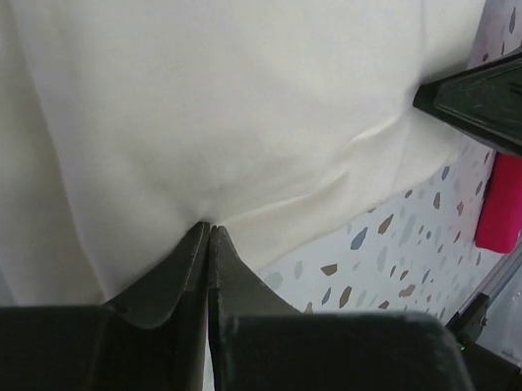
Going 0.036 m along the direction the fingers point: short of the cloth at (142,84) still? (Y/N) N.
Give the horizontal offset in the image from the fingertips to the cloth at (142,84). Close to 21 mm left.
